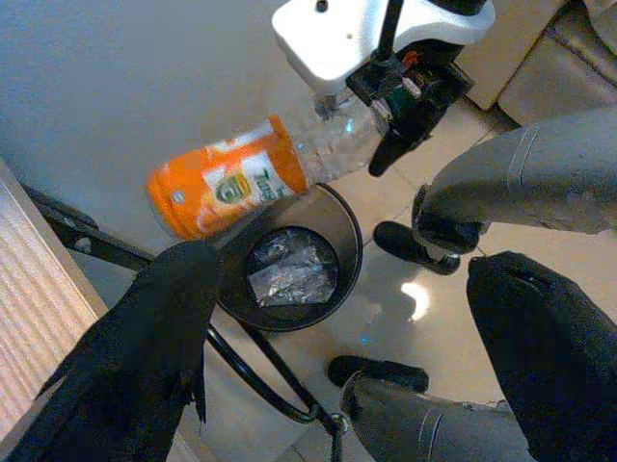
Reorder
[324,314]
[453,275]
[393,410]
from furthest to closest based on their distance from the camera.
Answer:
[453,275] > [324,314] > [393,410]

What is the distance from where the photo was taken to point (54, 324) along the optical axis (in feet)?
0.535

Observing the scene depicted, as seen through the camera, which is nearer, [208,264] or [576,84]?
[208,264]

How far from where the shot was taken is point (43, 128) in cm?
31.4

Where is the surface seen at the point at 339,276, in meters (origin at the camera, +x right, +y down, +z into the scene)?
(0.052, 0.086, 0.734)

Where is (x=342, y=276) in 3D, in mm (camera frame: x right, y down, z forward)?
(56, 83, 715)

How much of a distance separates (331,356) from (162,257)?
28.44 inches

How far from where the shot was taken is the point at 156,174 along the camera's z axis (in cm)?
22.5

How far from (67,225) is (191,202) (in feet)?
0.415

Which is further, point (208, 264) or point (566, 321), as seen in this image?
point (208, 264)

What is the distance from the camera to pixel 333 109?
0.221 metres

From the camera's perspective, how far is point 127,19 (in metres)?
0.300

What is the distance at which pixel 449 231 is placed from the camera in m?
0.490

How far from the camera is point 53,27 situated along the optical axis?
26.5 centimetres

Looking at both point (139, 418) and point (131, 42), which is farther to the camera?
point (131, 42)

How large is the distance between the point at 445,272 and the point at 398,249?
10.5 cm

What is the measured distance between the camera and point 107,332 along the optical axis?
6.4 cm

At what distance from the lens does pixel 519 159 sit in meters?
0.333

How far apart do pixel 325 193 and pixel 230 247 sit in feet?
0.687

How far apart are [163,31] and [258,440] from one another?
67.0cm

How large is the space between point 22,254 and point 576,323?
0.199m

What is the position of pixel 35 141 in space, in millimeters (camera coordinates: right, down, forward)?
(-224, -73, 316)

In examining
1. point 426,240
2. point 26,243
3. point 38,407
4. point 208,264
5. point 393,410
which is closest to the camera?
point 38,407
